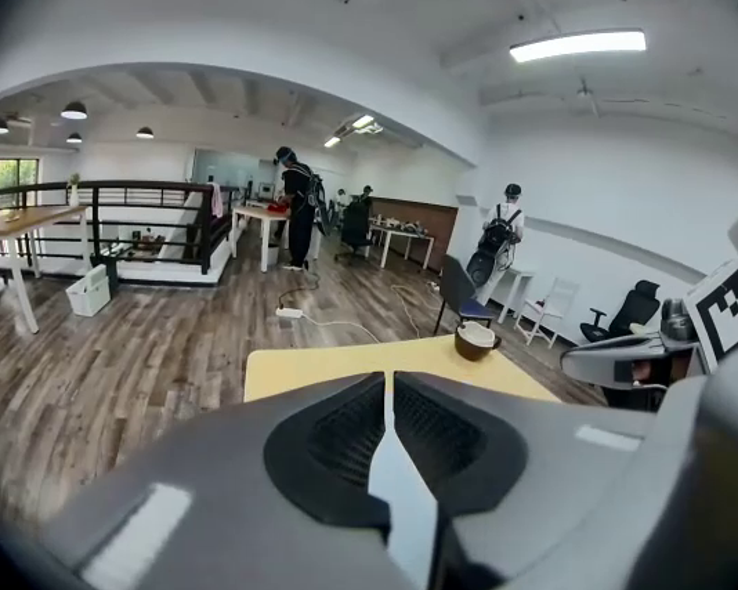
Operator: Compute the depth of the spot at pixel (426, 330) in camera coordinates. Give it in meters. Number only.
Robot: 2.050
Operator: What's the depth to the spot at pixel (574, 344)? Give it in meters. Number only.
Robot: 2.040
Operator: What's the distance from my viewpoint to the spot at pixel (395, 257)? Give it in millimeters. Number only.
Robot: 4997
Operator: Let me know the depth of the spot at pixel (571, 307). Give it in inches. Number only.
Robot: 81.1
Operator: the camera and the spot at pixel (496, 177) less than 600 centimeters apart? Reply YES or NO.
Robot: YES.
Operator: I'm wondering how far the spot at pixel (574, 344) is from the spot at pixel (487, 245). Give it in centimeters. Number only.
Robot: 186.9
